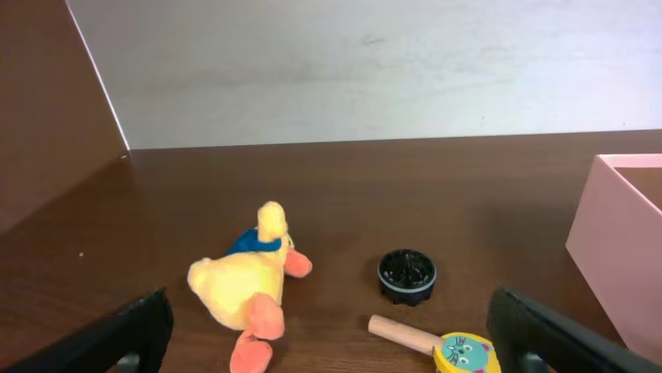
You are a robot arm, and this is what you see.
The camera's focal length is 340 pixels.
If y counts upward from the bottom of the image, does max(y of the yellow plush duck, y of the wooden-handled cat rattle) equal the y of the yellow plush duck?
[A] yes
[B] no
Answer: [A]
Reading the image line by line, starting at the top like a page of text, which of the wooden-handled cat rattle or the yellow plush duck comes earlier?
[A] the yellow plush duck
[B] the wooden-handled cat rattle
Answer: [A]
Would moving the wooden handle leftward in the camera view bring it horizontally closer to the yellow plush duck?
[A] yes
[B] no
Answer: [A]
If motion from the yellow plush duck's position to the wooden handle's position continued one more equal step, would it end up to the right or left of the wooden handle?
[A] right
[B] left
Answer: [A]
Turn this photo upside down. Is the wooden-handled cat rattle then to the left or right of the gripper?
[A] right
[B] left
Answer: [B]
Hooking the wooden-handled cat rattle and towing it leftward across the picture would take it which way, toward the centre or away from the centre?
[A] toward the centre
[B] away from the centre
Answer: [A]
